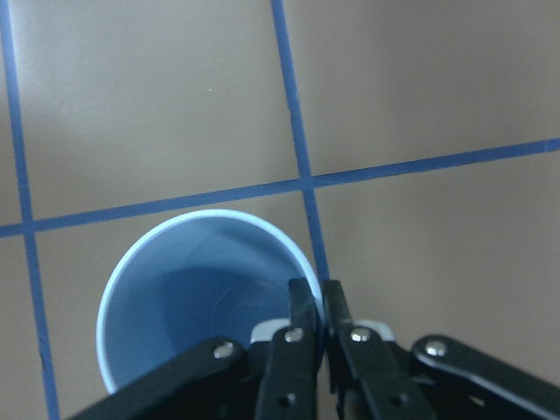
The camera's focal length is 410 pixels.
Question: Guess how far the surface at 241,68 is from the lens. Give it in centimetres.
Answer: 34.3 centimetres, roughly.

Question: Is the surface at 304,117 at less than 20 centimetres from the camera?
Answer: no

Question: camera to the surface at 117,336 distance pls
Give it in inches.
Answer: Maybe 6.9 inches.

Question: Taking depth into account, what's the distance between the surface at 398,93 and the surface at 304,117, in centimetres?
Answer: approx 7.9 centimetres

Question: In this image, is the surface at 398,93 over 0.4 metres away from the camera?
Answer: no

